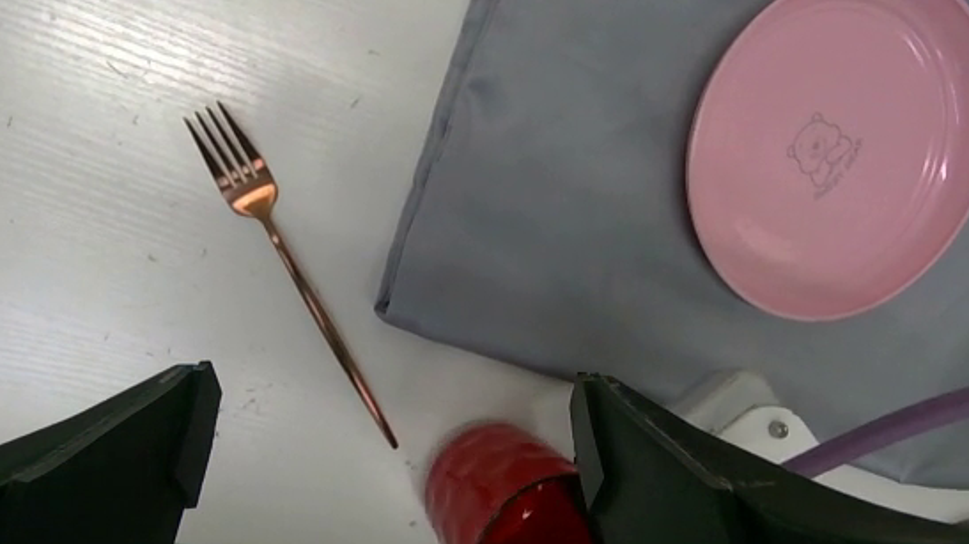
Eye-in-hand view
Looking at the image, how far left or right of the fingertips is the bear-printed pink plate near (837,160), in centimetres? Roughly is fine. right: 26
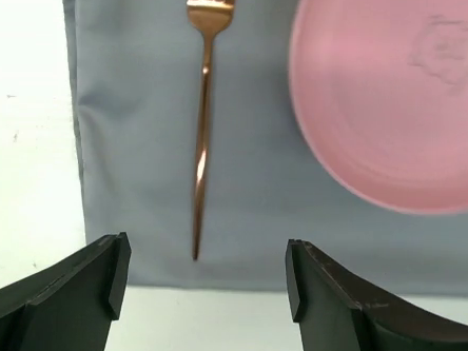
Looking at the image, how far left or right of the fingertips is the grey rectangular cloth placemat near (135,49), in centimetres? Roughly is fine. left: 5
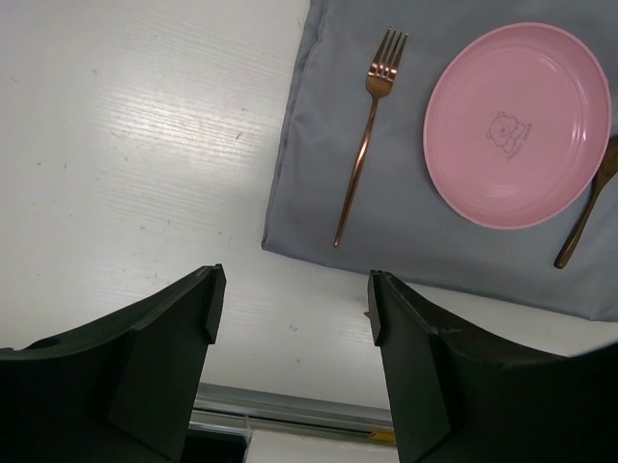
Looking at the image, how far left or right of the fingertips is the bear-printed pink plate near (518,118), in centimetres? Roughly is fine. right: 22
